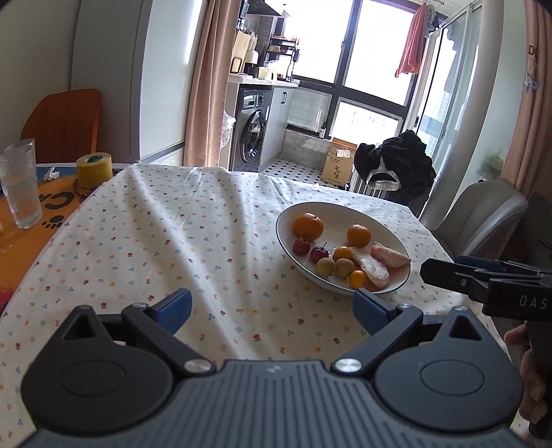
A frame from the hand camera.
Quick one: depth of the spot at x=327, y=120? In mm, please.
2704 mm.
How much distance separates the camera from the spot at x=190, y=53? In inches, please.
36.5 in.
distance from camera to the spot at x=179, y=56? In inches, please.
34.2 in.
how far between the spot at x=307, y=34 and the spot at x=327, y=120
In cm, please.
108.7 cm.
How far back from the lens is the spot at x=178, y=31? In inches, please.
30.7 in.
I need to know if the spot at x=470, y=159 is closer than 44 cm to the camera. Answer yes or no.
No.
